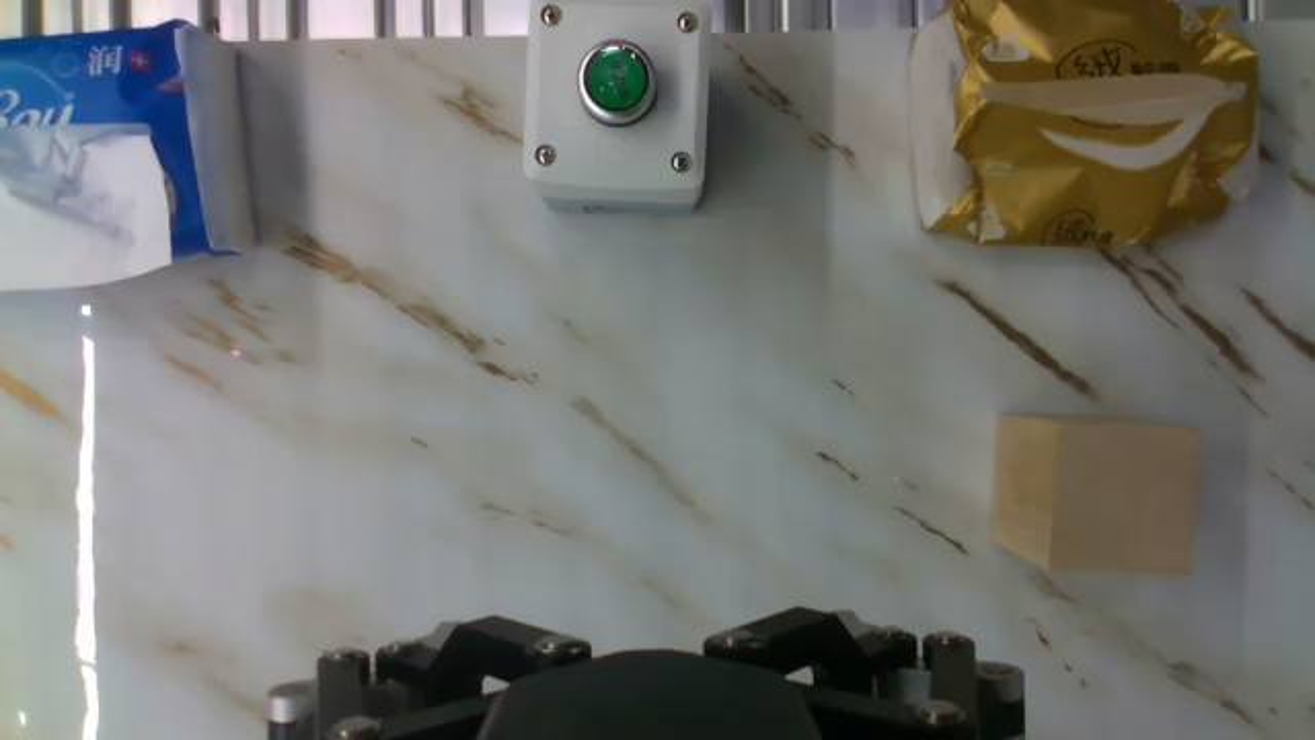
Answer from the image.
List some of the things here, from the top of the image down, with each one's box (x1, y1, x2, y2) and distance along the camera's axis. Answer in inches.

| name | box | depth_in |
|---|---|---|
| gold tissue pack | [910, 0, 1260, 249] | 14.4 |
| blue tissue pack | [0, 21, 255, 261] | 14.9 |
| wooden block | [992, 415, 1202, 576] | 14.4 |

